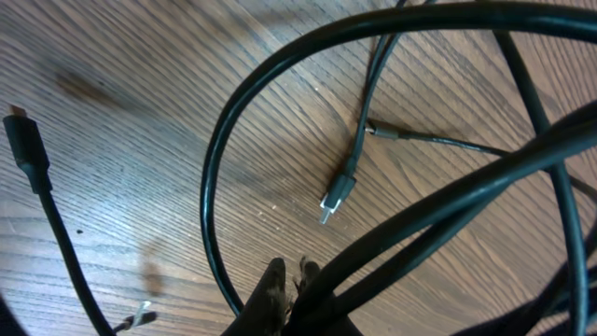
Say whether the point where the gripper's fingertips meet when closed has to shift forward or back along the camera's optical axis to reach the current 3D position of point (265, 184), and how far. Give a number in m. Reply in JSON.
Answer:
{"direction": "forward", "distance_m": 0.113}

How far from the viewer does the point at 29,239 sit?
0.600ft

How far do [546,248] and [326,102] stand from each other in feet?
1.08

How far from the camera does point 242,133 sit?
18.7 cm

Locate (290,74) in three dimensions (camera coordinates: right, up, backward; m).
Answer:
(-0.005, 0.056, -0.178)

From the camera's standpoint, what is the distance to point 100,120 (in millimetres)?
163

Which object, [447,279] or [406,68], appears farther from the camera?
[447,279]

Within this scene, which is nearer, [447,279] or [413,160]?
[413,160]

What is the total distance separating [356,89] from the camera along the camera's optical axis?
193 mm

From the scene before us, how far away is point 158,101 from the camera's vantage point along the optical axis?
0.17 meters

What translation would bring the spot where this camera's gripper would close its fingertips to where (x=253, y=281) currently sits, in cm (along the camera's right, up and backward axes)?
(-3.7, -5.8, -15.1)

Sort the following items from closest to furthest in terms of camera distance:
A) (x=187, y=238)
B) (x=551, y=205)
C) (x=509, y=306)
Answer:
1. (x=187, y=238)
2. (x=551, y=205)
3. (x=509, y=306)

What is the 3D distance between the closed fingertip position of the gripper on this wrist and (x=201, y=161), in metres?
0.12

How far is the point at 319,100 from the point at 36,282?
0.719 feet

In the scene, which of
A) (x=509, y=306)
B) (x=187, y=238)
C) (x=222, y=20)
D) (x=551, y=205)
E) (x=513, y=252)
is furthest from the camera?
(x=509, y=306)

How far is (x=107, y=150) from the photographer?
0.562 feet

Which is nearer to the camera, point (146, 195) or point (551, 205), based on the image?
point (146, 195)

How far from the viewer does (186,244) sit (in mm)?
213

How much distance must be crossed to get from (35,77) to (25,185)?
63mm

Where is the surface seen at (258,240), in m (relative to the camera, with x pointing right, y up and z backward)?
(-0.031, -0.054, -0.228)

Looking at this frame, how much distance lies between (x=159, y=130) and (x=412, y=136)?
168 mm

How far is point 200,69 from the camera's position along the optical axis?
0.17m

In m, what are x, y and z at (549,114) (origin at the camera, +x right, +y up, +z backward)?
(0.206, 0.045, -0.246)

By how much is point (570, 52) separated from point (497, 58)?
66 millimetres

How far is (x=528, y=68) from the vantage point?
221 mm

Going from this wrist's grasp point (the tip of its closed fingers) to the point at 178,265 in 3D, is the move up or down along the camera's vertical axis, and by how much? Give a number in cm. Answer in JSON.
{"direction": "down", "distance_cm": 3.7}

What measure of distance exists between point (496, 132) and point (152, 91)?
250 millimetres
